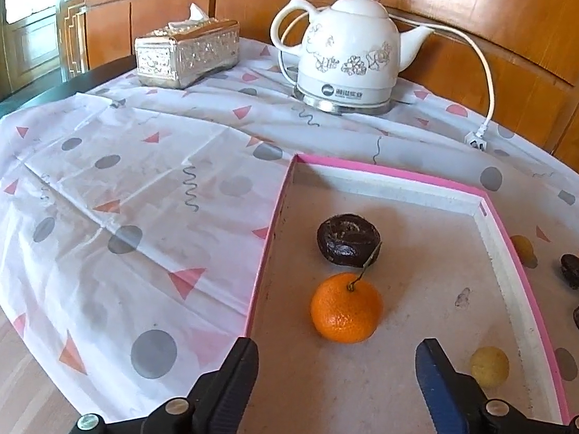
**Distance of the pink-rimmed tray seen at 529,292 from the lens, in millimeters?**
The pink-rimmed tray seen at 529,292 sits about 206 millimeters away.

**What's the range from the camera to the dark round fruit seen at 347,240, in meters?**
Estimated at 0.214 meters.

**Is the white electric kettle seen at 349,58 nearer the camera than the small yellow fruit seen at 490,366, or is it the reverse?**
The small yellow fruit, it seems.

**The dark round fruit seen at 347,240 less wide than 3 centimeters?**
No

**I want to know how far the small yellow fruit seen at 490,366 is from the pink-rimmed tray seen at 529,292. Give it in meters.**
0.074 meters

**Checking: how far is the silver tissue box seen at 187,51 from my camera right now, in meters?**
Its depth is about 0.394 meters.

